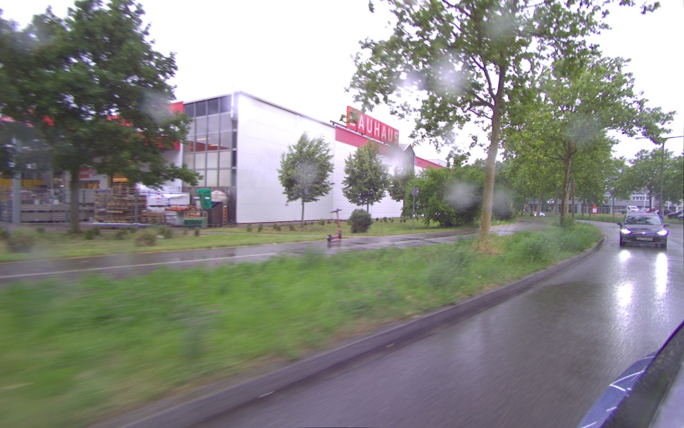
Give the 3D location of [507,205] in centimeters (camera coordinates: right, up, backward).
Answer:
(1909, 43, -3970)

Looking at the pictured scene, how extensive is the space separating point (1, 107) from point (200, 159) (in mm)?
13893

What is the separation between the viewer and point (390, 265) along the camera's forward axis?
25.1ft

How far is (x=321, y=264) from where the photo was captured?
731 cm

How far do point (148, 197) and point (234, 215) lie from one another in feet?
19.5

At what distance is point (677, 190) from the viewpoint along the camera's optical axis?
184ft

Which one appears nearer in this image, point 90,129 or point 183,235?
point 90,129

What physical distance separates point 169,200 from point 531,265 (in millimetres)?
23637

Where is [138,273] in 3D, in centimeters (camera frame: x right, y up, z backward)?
(-382, -117, -678)

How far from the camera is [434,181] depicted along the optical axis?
87.1 feet

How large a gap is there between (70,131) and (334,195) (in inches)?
940

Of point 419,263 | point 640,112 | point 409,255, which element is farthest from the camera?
point 640,112

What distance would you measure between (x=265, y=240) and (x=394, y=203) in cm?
3580

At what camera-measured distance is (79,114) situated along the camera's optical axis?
13.9 meters

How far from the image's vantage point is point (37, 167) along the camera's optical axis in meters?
14.3

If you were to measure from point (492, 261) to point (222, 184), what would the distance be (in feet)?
66.3

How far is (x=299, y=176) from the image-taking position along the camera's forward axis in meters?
22.6

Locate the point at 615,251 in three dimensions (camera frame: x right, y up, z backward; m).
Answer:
(11.12, -1.60, -14.15)

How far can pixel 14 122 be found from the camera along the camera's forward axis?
13.7m

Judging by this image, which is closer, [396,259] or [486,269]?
[486,269]

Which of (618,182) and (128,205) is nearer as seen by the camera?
(128,205)

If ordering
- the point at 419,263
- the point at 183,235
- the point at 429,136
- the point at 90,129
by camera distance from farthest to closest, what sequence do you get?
1. the point at 183,235
2. the point at 429,136
3. the point at 90,129
4. the point at 419,263

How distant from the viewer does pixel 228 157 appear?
24.7 meters
